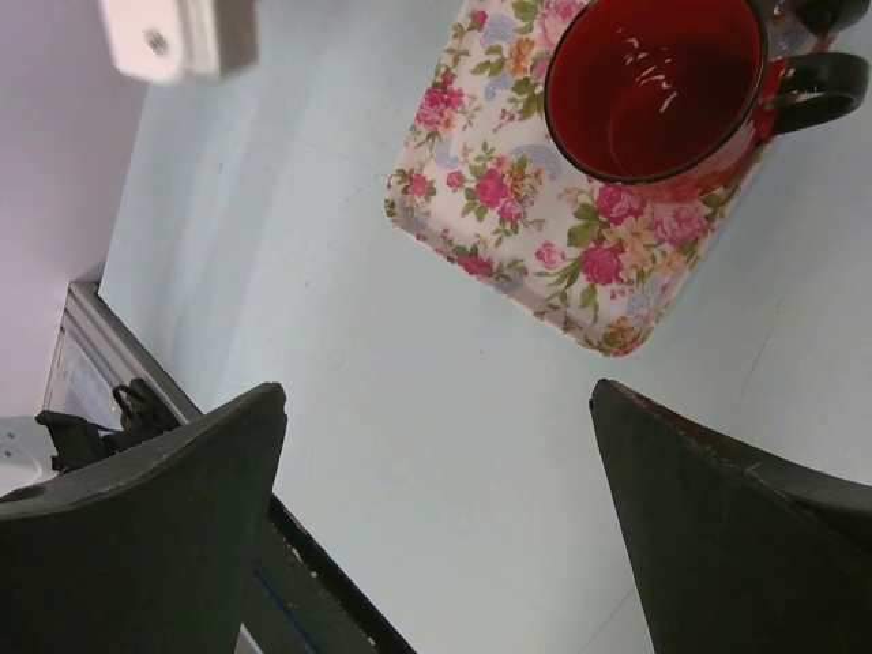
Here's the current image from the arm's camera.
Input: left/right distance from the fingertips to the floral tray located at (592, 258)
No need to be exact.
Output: Approximately 9 cm to the right.
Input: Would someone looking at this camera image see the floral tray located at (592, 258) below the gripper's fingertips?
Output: No.
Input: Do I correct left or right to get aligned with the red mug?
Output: I'm going with right.
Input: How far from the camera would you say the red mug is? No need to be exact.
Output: About 28 cm.
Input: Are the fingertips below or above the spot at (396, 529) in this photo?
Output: The fingertips appear above the spot at (396, 529) in the photo.
